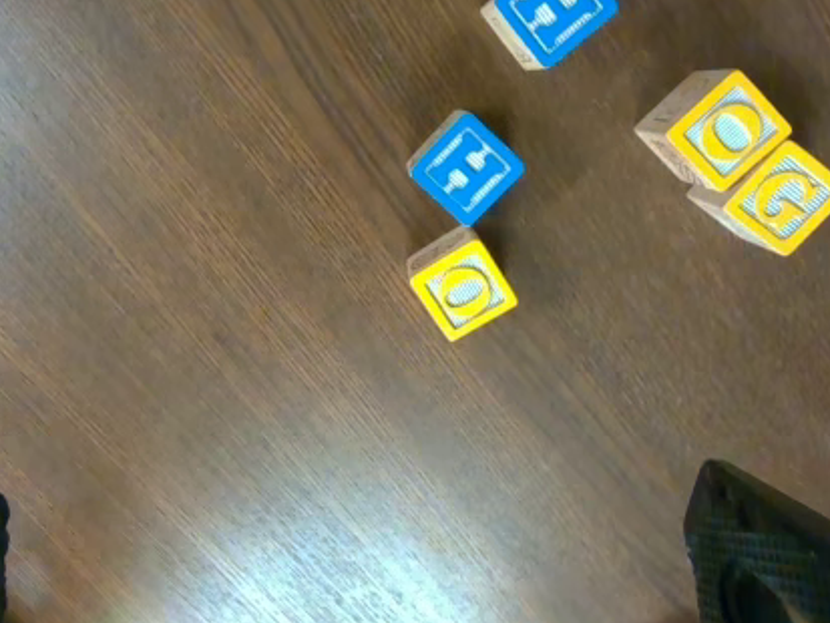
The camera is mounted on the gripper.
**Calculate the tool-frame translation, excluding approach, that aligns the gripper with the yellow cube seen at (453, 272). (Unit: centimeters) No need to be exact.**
The gripper should go 5 centimeters to the right and 3 centimeters down.

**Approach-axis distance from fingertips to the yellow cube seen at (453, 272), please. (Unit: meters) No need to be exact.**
The yellow cube seen at (453, 272): 0.15 meters.

